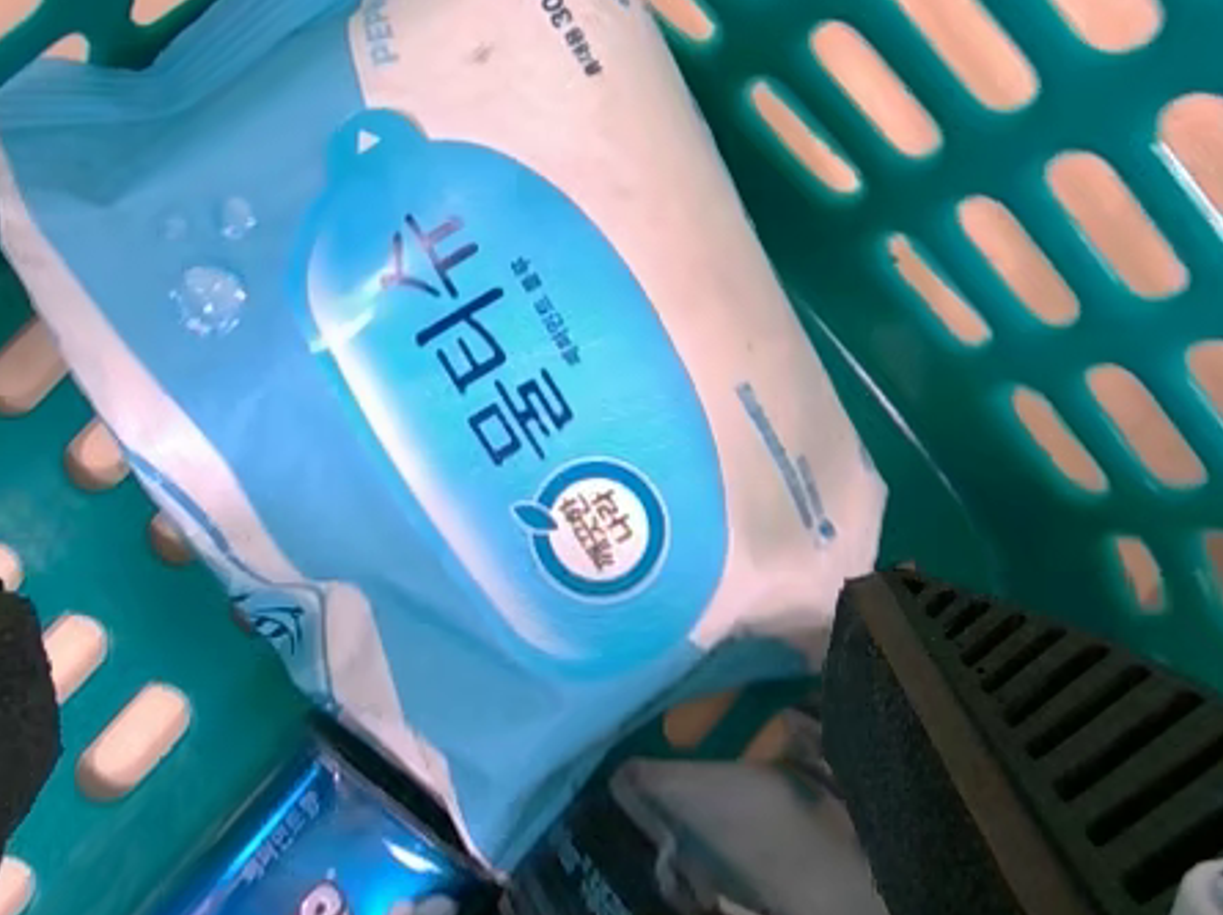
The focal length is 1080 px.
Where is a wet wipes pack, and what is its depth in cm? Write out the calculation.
Location: (399, 278)
Edges: (173, 521), (736, 199)
Size in pixels = √((736 − 173)² + (521 − 199)²) = 649 px
True size ≈ 9.2 cm
Depth = focal length × true size / size in pixels = 1080 × 9.2 / 649 = 15.3 cm
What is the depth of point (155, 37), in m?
0.153
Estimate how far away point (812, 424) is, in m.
0.160
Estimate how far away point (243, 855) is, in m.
0.161
